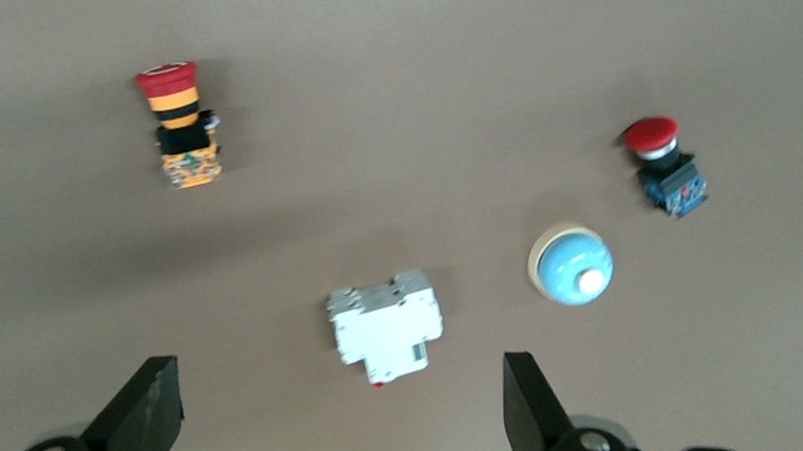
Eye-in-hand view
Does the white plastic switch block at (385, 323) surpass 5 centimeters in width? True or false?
true

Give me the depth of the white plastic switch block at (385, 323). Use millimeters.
Estimated at 405 millimeters.

